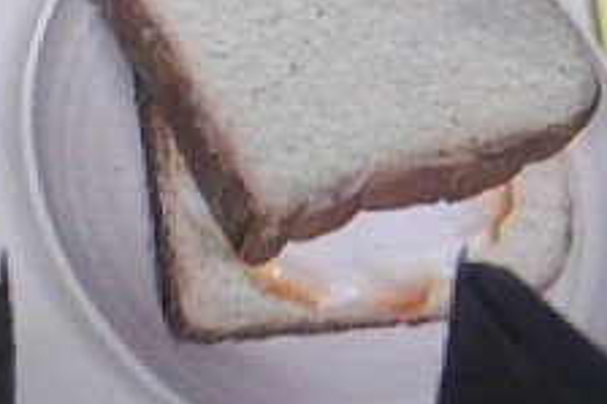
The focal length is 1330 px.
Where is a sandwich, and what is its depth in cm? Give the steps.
Location: (369, 90)
Endpoints: (143, 139), (599, 87)
Size in pixels = √((599 - 143)² + (139 - 87)²) = 459 px
Real size ≈ 13.5 cm
Distance from the camera = focal length × real size / size in pixels = 1330 × 13.5 / 459 = 39.1 cm
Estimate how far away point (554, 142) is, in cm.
38.6
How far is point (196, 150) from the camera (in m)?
0.349
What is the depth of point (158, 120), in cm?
37.6
